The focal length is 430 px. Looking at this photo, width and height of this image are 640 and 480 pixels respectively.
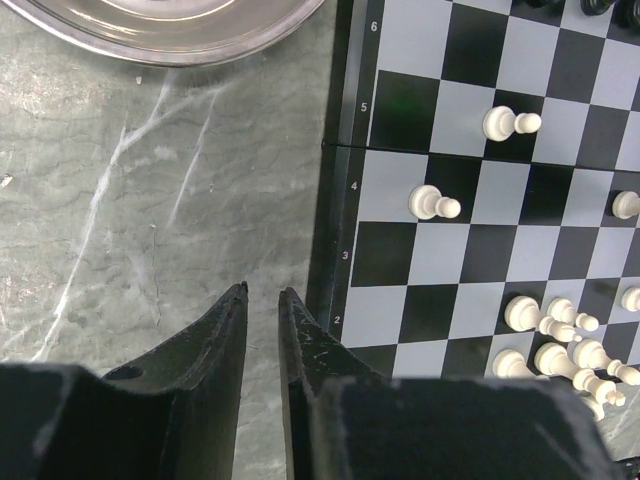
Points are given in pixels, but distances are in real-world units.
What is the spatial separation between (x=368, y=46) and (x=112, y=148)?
11.1 cm

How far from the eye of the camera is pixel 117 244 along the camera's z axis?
172 millimetres

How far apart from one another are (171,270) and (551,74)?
0.672 ft

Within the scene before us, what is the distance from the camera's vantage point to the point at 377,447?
0.030 meters

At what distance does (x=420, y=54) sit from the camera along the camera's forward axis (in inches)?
7.47

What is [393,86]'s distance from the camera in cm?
18.8

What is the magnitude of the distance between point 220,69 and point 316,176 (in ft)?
0.205

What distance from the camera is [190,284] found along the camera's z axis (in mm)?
189

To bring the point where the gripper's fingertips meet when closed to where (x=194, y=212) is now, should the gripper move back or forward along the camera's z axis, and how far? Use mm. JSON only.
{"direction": "forward", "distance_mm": 34}

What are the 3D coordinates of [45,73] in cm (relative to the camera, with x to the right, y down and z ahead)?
(-10.0, -6.1, 14.7)

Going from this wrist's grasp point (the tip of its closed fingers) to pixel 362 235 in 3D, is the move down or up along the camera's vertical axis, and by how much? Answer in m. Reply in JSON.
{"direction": "up", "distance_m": 0.020}

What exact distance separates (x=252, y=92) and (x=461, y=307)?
15.2cm

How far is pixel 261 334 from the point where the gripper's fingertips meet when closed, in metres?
0.069

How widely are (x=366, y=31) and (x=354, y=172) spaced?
57mm

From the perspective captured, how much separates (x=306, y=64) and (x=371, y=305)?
114 millimetres

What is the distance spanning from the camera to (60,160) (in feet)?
0.512

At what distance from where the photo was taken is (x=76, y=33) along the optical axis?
116mm

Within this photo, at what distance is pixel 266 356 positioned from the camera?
0.214 metres

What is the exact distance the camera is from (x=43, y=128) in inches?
5.95

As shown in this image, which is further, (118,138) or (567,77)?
(567,77)

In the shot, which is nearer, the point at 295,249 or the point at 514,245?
the point at 295,249

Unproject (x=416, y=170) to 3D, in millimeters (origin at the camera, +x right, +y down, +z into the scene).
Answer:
(44, -32, 203)

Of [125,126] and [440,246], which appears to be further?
[440,246]

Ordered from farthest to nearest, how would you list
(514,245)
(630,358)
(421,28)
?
(630,358) → (514,245) → (421,28)

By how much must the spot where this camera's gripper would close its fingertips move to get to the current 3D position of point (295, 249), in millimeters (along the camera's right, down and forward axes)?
(8, -14, 58)

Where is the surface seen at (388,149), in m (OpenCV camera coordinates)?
(0.030, -0.040, 0.195)

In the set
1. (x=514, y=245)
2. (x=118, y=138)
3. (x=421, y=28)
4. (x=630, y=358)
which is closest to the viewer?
(x=118, y=138)
